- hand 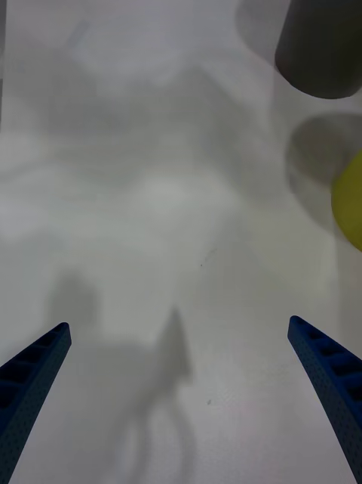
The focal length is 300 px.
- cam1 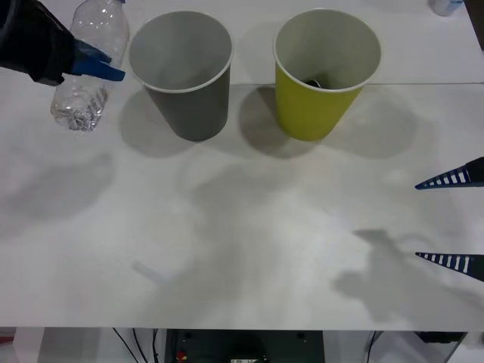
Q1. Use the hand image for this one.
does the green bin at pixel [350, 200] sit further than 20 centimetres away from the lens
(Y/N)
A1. Y.

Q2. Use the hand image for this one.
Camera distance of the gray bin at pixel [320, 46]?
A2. Around 41.9 centimetres.

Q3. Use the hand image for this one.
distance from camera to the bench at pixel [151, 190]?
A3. Around 37.2 centimetres.

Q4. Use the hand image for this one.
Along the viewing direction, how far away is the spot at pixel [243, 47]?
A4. Around 51.7 centimetres.

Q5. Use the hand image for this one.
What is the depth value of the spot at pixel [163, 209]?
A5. Around 36.4 centimetres.

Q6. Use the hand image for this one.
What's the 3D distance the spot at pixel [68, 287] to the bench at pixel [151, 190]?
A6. Around 15.2 centimetres.

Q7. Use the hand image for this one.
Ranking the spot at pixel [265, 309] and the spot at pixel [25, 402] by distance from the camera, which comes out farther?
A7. The spot at pixel [265, 309].

